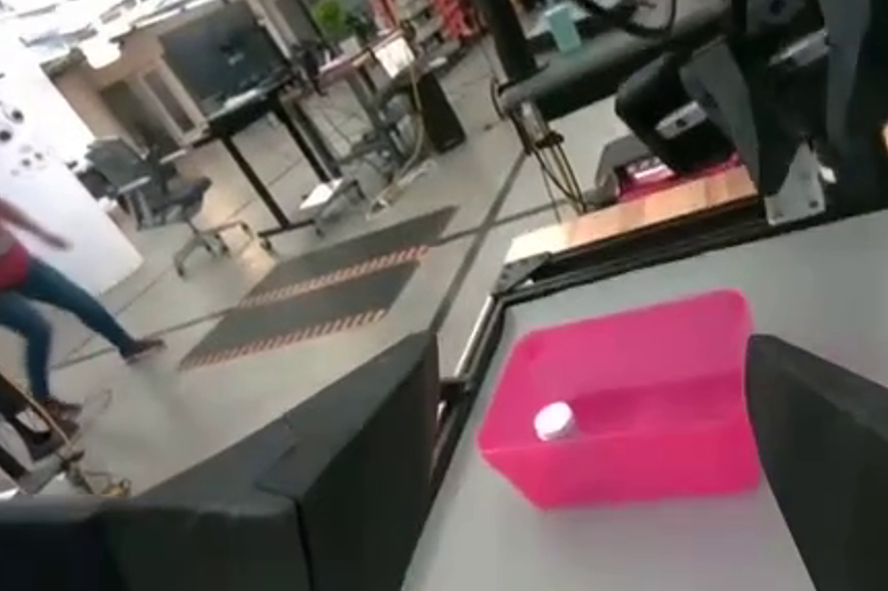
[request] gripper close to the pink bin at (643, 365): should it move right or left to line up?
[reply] Right
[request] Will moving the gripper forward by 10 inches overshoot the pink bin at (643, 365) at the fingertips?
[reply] Nope
